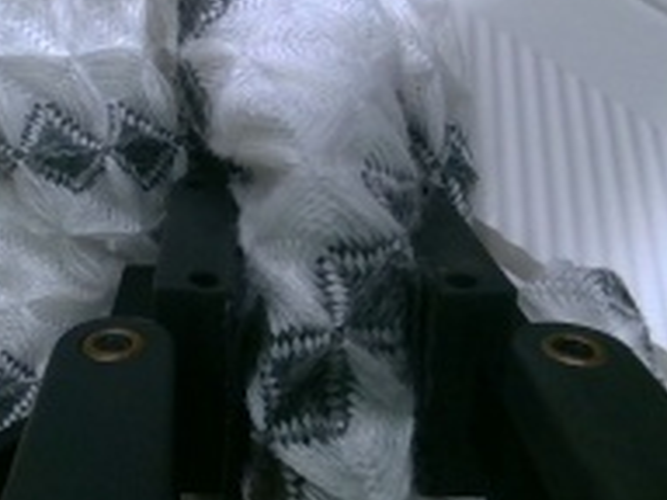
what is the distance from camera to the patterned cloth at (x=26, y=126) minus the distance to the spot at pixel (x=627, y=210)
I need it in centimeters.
-3.6 cm
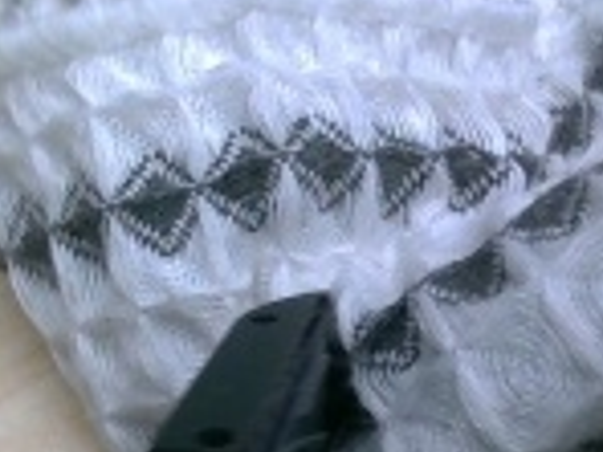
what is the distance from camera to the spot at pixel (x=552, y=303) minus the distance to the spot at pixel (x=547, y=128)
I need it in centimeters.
-3.1 cm
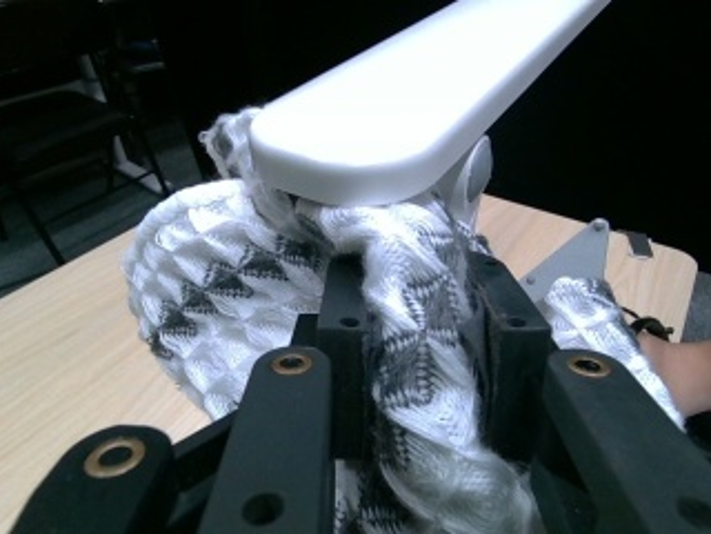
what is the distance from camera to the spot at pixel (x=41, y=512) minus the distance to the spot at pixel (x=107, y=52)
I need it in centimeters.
-141.3 cm
